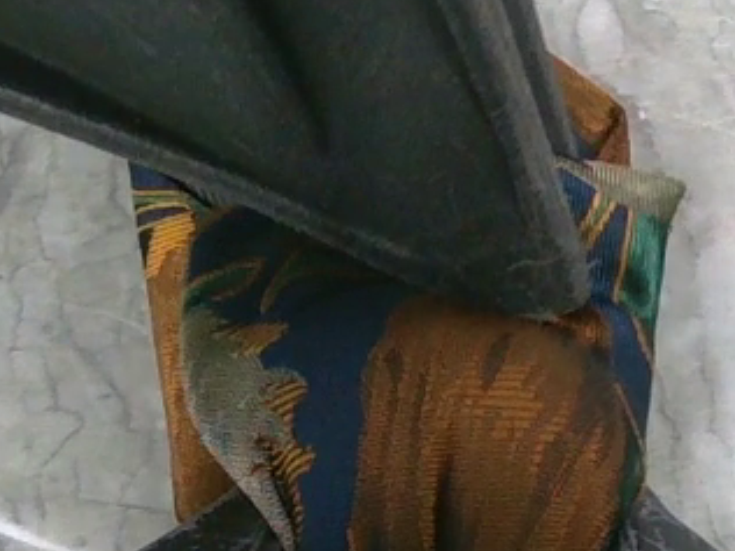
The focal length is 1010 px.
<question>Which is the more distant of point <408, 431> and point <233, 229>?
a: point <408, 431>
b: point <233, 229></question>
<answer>b</answer>
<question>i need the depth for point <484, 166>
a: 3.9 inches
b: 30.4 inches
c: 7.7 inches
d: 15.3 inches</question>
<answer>a</answer>
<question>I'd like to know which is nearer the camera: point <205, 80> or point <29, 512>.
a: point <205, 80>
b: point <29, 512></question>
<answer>a</answer>
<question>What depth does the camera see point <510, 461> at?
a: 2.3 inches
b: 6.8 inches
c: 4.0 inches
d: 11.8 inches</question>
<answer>c</answer>
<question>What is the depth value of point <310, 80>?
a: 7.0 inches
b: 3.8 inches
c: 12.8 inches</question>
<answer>b</answer>
